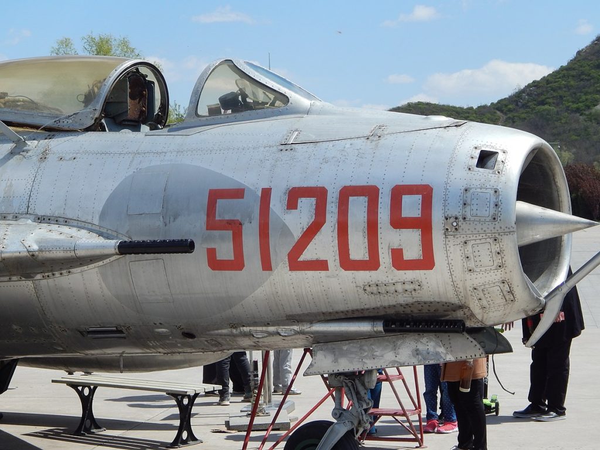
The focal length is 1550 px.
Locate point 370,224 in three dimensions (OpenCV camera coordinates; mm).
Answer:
(454, -2, 10047)

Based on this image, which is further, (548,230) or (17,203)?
(17,203)

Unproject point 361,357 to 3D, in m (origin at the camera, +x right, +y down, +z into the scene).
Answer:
(0.42, 0.91, 10.64)

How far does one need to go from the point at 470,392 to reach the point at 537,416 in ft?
11.6

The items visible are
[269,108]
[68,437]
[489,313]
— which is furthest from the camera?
[68,437]

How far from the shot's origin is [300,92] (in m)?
12.6

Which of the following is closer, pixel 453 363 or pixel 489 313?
pixel 489 313

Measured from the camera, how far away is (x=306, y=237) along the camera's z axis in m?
10.4

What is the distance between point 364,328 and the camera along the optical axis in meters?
10.5

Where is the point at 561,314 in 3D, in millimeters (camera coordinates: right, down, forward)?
(2802, 965, 16641)

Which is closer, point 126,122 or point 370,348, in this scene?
point 370,348

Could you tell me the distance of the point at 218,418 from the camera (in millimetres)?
18734

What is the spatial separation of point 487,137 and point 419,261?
101 cm

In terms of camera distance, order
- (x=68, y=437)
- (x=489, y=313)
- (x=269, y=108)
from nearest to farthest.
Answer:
(x=489, y=313), (x=269, y=108), (x=68, y=437)

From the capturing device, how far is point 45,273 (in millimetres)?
11844

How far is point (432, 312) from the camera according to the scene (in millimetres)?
10242

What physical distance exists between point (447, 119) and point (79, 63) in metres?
4.11

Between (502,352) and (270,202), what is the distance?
6.42 feet

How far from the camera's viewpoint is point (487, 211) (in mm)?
9687

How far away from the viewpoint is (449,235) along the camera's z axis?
9.75m

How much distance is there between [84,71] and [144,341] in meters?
2.84

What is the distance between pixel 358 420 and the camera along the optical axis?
11.3 metres

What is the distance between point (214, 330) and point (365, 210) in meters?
1.93
